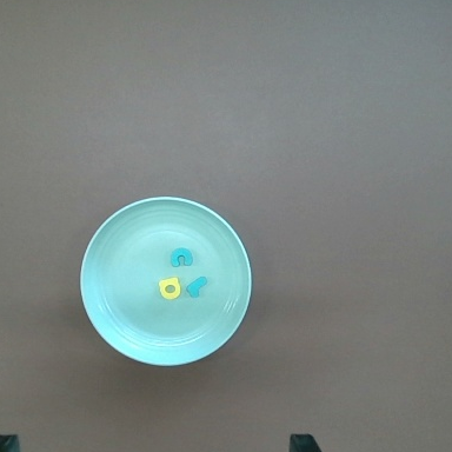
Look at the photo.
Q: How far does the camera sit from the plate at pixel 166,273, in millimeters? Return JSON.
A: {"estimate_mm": 549}
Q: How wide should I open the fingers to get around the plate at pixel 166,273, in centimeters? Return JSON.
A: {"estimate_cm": 19.8}
